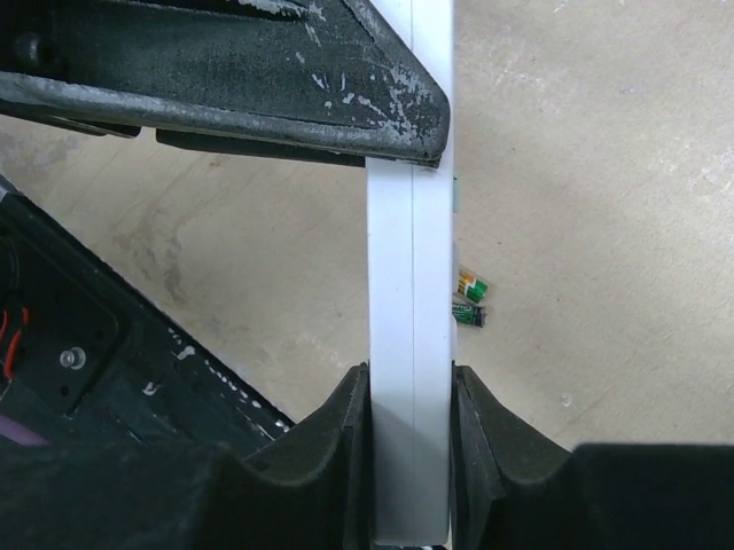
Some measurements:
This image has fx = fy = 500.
The remote control at (410, 288) is at a depth of 111 millimeters.
The point at (642, 353) appears at a camera distance of 220 millimeters.
In the real scene, the remote control at (410, 288) and the point at (79, 379) are separated by 273 millimeters, point to point.
Taking depth into account, the point at (642, 353) and the point at (143, 511) are 238 millimeters apart.
The distance from the camera to the point at (443, 347) comes out to 112 millimeters.
